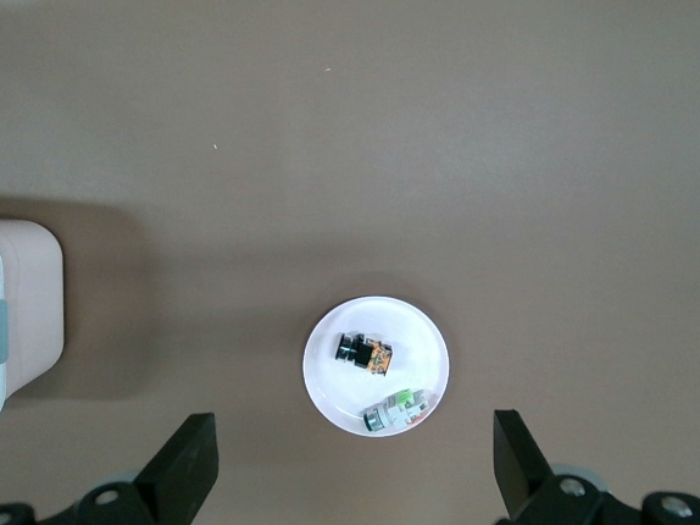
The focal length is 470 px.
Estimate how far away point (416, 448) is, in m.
0.625
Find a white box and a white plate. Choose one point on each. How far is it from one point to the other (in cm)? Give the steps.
White box: at (26, 252), depth ≈ 51.1 cm
White plate: at (340, 387), depth ≈ 61.3 cm
Difference across the image ≈ 37.9 cm
Depth difference = 61.3 − 51.1 = 10.2 cm
Straight-line distance = √(difference across the image² + depth difference²) = √(37.9² + 10.2²) = 39.2 cm
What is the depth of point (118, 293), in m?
0.599
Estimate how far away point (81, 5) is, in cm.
56.0
